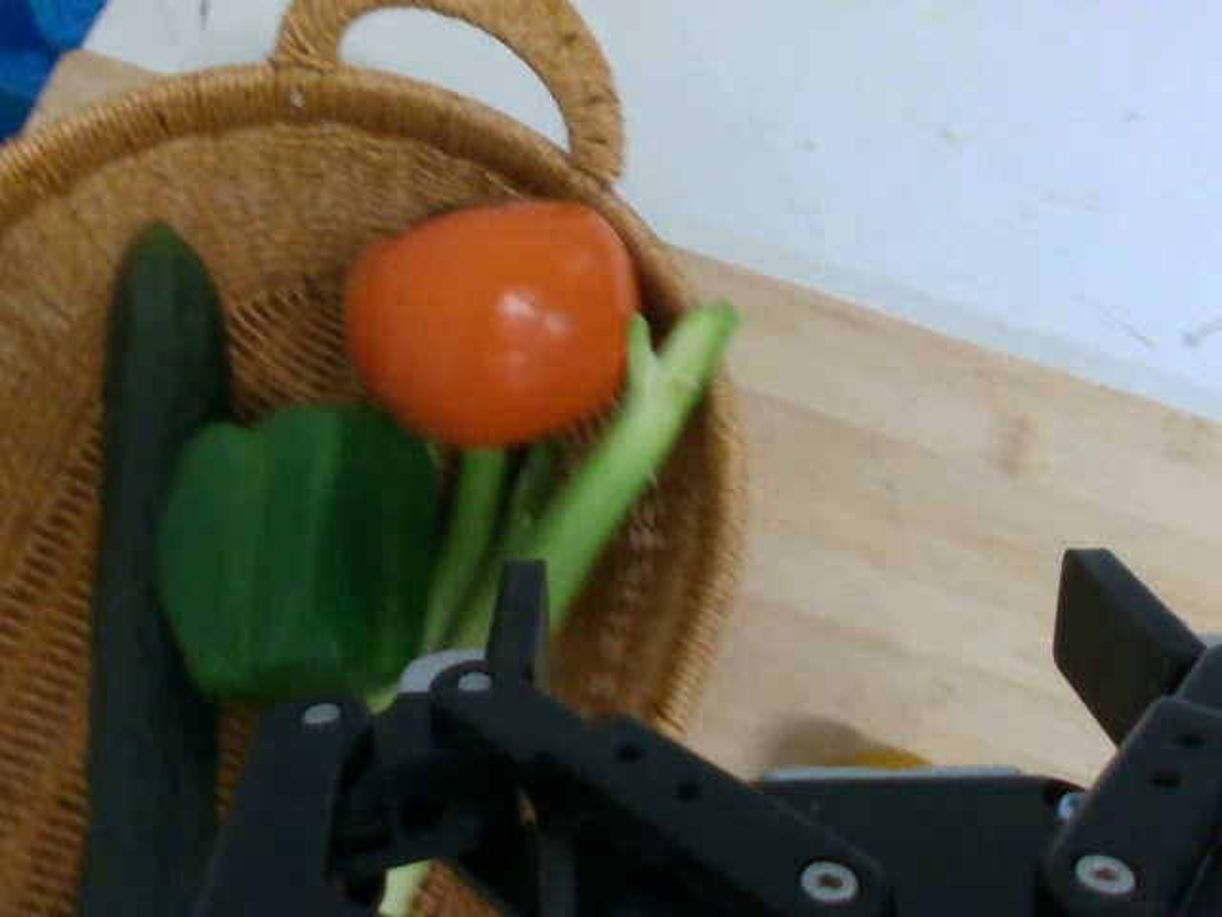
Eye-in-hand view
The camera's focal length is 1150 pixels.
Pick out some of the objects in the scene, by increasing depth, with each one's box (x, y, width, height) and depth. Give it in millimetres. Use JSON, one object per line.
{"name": "red tomato", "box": [346, 201, 294, 246], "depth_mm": 304}
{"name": "green bell pepper", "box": [160, 405, 279, 298], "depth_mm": 305}
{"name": "green celery stalk", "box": [451, 302, 288, 346], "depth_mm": 327}
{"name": "green cucumber", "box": [76, 224, 155, 693], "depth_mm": 352}
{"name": "green celery stalk", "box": [420, 449, 88, 206], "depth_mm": 375}
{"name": "wicker basket", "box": [0, 0, 747, 915], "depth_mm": 382}

